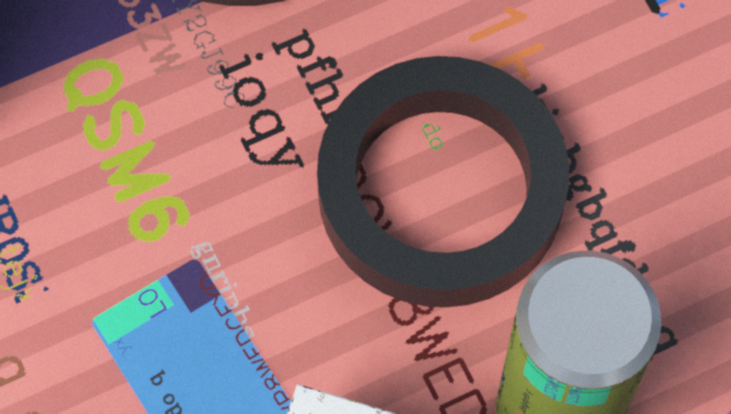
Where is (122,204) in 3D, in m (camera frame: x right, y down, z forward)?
(-0.107, -0.001, 0.899)

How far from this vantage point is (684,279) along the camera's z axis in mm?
886

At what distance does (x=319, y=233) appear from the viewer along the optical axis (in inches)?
35.20

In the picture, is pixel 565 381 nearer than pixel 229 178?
Yes

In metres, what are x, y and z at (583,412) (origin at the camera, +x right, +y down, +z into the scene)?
(0.082, 0.077, 0.765)

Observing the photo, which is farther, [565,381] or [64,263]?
[64,263]

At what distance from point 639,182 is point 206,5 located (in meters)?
0.214

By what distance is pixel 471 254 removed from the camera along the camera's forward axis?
865mm

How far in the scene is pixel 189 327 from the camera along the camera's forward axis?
0.877 m

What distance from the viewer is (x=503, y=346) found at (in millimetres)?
875

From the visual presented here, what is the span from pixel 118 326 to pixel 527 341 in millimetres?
216

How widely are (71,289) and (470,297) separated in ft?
0.570

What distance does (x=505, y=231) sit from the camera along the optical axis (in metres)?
0.869

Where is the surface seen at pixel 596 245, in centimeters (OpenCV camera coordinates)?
(10.1, 1.7, 89.2)

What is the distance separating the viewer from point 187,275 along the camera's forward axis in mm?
886

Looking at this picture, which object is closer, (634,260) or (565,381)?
(565,381)

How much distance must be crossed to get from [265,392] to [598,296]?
18.5 centimetres

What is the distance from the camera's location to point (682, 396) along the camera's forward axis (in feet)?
2.846

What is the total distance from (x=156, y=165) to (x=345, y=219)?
0.311ft

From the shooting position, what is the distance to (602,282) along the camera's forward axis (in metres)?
0.744

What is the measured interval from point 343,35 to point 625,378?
0.857 feet
